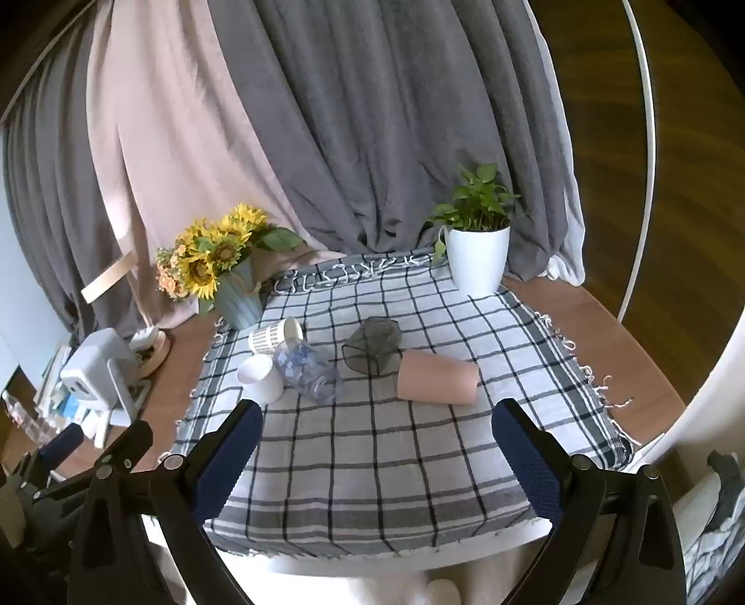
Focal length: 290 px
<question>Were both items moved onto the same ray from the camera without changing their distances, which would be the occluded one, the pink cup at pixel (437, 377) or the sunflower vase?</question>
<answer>the sunflower vase</answer>
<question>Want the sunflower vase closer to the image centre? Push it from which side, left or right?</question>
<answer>left</answer>
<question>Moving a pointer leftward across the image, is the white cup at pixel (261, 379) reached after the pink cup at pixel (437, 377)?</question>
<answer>yes</answer>
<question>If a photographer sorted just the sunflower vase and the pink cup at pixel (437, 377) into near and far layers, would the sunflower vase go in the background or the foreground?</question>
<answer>the background</answer>
